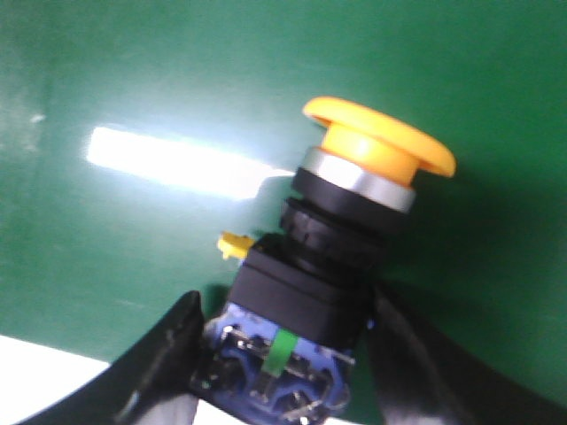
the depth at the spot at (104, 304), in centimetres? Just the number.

13.5

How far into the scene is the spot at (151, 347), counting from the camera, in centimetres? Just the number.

8.5

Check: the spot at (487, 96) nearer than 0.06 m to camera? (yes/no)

No

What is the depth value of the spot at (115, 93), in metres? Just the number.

0.133

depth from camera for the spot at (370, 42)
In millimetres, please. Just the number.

124

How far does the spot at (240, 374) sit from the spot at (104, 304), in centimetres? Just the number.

5.8

